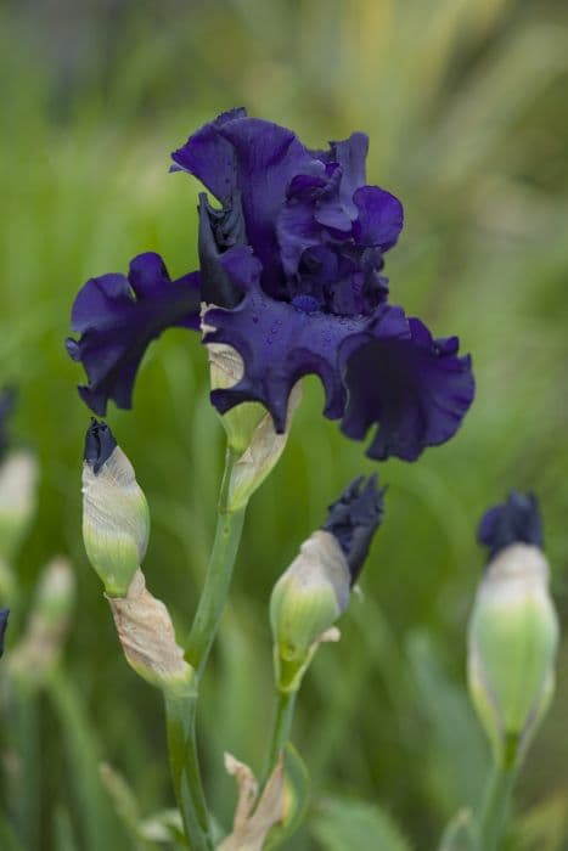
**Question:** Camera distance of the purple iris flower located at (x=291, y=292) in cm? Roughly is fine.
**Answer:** 50 cm

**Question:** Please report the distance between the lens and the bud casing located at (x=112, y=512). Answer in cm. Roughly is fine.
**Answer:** 51 cm

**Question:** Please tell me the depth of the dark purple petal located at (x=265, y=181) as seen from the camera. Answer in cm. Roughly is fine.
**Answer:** 50 cm

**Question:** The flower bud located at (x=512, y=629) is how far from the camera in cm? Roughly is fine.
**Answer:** 61 cm

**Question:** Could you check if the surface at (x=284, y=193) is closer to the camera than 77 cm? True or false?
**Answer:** true

